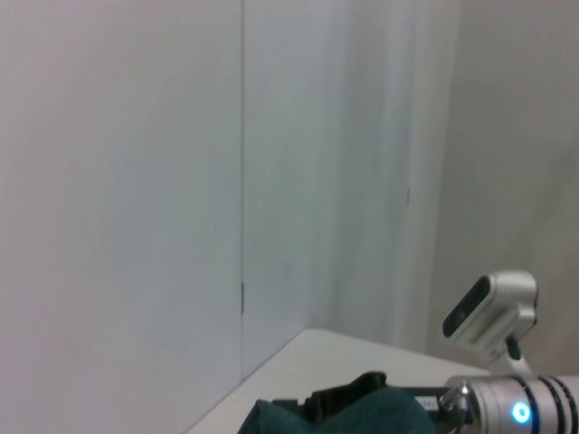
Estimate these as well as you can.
Which one is closer to the lens, the spot at pixel [48, 180] or the spot at pixel [396, 138], in this image? the spot at pixel [48, 180]
Of the spot at pixel [145, 14] and the spot at pixel [299, 84], which has the smaller depth? the spot at pixel [145, 14]
Okay, how far behind the spot at pixel [371, 143] does the spot at pixel [463, 134] sit? I need it in centimeters. 60.8 cm
Can you tell how far the spot at pixel [271, 198] is from the camera? I need it in centimeters. 76.9 cm
In three-dimensional space, how far apart are the spot at pixel [371, 143] and the spot at pixel [145, 14]? I need it in centimeters. 66.4 cm
